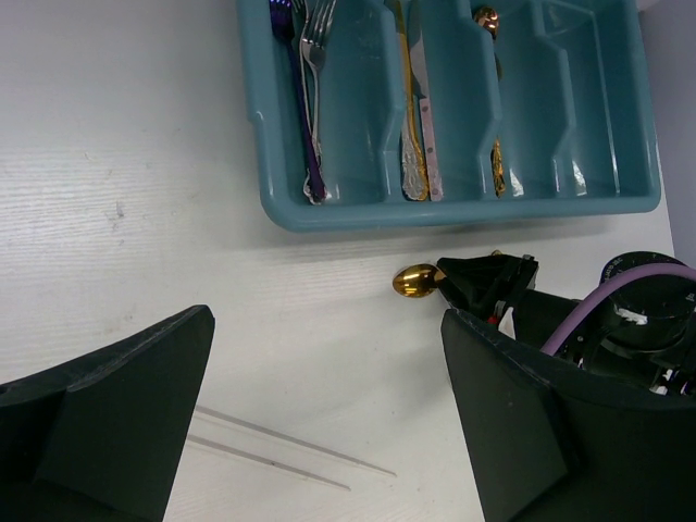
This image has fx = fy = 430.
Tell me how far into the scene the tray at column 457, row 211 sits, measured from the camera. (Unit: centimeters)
37.4 cm
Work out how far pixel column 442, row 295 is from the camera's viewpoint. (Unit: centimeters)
47.3 cm
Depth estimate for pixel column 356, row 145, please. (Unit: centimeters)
41.3 cm
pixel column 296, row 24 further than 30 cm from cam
Yes
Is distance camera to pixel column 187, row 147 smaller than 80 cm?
Yes
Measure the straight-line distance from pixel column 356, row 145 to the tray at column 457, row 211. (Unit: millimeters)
118 mm
